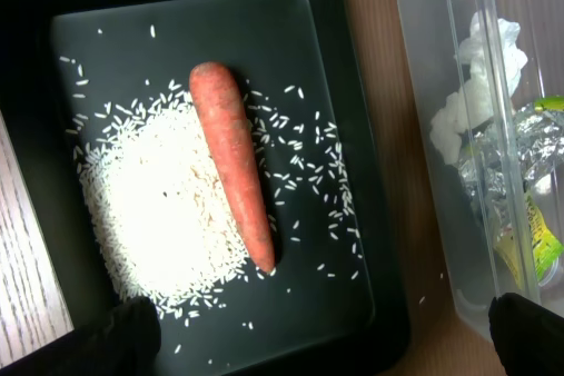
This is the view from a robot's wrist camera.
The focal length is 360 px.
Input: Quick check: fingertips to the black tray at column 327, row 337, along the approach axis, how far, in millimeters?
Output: About 120 millimeters.
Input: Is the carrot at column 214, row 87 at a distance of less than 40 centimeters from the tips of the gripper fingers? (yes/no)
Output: yes
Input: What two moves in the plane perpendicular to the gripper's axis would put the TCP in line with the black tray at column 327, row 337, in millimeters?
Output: Right: 5 millimeters, down: 145 millimeters.
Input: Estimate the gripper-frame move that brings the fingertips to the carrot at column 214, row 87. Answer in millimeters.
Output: Left: 64 millimeters, up: 31 millimeters, forward: 149 millimeters.
